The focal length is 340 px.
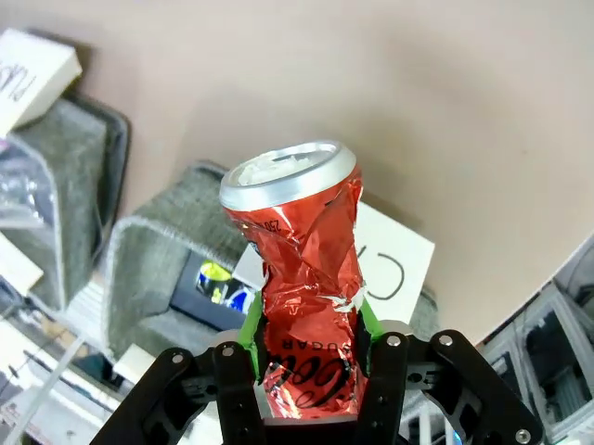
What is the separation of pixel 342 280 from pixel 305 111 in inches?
6.29

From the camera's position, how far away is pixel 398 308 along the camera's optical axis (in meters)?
0.219

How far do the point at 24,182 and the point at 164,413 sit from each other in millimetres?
301

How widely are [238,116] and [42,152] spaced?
155 millimetres

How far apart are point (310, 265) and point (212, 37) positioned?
20.2 cm

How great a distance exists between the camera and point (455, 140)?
0.767ft

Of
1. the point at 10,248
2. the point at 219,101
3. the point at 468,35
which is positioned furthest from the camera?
the point at 10,248

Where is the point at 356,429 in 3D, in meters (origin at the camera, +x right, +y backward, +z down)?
(0.013, -0.071, 0.048)

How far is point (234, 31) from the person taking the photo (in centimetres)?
21.8

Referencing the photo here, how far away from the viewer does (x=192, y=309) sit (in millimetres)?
364

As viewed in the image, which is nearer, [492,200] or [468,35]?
[468,35]

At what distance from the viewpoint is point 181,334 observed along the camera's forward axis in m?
0.359

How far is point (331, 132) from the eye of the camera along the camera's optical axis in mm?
248

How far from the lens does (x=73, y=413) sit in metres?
0.706

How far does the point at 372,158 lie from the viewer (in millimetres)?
252

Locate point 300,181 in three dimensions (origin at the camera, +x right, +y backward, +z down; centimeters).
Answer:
(0.0, -11.1, -1.6)

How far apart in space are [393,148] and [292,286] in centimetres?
16.5

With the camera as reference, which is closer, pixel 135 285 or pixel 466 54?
pixel 466 54

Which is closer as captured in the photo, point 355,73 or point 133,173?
point 355,73

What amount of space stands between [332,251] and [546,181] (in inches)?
9.11

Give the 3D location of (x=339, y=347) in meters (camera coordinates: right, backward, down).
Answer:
(0.014, -0.121, 0.045)

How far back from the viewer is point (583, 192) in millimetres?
228

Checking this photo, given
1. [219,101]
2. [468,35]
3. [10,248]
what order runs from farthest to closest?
[10,248] > [219,101] > [468,35]
